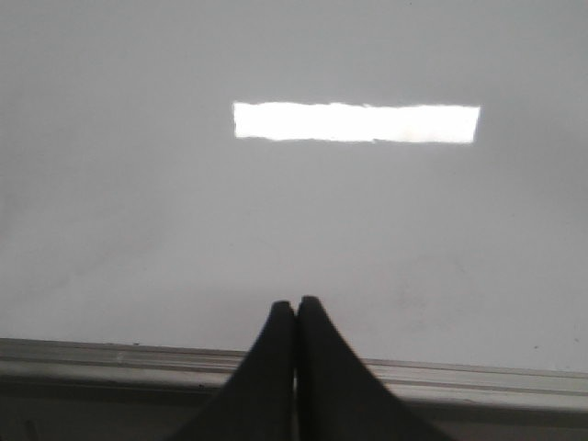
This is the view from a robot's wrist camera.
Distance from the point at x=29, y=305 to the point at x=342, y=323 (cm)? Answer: 17.0
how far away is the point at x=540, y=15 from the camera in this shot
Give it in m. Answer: 0.292
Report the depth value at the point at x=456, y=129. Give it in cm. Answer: 27.2
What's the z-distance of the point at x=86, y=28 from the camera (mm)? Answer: 295
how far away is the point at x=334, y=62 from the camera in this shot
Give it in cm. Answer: 28.5
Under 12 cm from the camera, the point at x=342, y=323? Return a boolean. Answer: False
